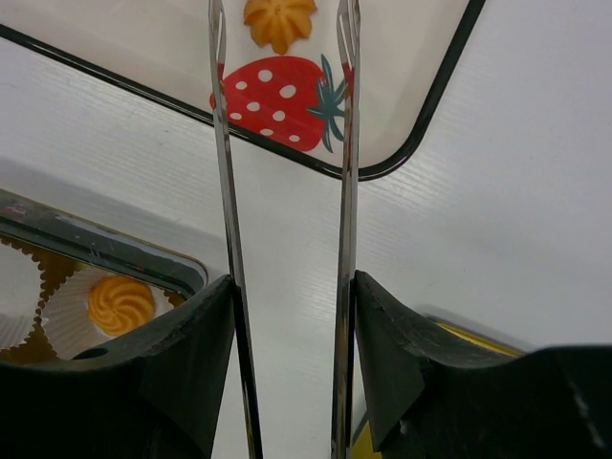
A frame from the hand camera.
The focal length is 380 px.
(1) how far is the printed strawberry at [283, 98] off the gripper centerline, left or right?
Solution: Something like 0.9 centimeters left.
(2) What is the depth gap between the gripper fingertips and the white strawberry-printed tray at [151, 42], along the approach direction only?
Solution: About 14.5 centimeters.
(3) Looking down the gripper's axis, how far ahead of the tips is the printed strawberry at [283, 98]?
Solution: Approx. 13.1 centimeters.
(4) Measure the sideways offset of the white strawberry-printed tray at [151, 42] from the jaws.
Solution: 8.5 centimeters left, approximately.
